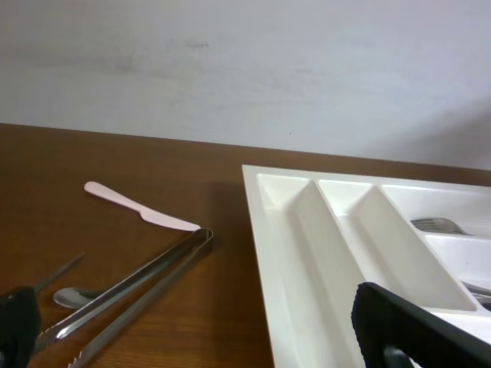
What move do the gripper fingers need, in their own frame, to reach the metal utensil handle at (x=109, y=332)? Answer in a sentence.
It needs 0.071 meters to the left, 0.151 meters down and 0.115 meters forward.

